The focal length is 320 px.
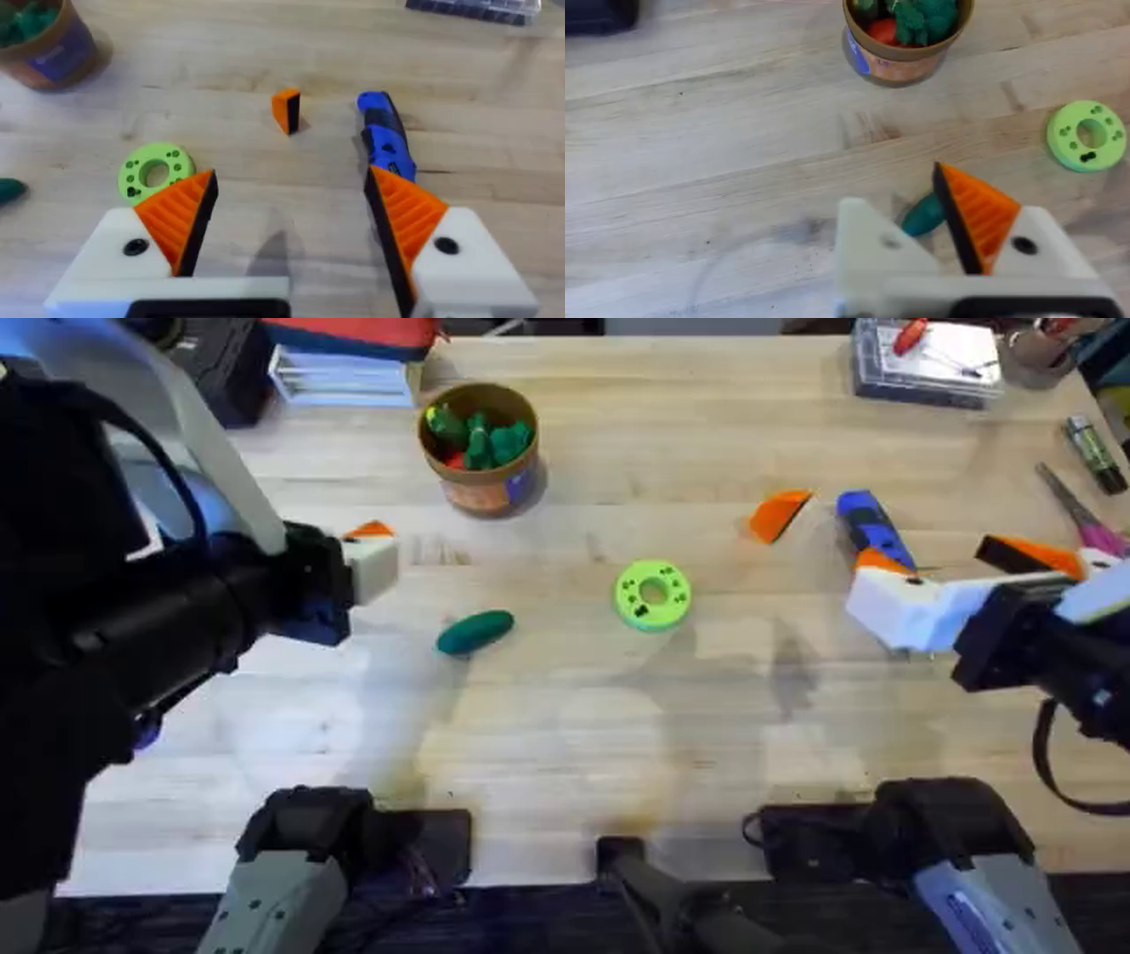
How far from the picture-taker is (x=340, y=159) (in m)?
0.422

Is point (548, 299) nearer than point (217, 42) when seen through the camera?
Yes

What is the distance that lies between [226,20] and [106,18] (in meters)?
0.199

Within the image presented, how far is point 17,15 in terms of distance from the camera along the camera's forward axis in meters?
0.414

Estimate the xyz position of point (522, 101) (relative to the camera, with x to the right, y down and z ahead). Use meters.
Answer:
(0.332, -0.074, 0.453)

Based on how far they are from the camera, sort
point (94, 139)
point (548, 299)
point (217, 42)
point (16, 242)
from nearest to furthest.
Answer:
1. point (548, 299)
2. point (16, 242)
3. point (94, 139)
4. point (217, 42)

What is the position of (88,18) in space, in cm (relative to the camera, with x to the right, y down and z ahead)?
(-32.7, -22.4, 53.3)

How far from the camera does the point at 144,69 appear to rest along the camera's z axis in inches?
19.22

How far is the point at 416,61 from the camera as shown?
1.592 ft

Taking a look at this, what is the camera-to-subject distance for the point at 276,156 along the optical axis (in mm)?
425

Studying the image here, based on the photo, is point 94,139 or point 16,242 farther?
point 94,139

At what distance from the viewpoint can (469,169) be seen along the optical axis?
16.29 inches

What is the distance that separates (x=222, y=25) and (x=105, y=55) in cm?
18.7

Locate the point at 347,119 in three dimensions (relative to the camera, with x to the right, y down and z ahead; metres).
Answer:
(0.086, -0.049, 0.447)

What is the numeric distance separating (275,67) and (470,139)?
11.44 inches

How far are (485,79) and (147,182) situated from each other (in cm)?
49.3

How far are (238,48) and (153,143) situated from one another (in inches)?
7.85

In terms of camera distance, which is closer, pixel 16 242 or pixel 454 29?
pixel 16 242

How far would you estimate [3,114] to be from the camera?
45.8 cm

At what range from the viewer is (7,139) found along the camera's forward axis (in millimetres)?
440

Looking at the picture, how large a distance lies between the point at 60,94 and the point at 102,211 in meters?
0.202

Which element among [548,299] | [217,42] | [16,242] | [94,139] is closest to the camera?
[548,299]

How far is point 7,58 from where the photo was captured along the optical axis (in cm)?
39.0
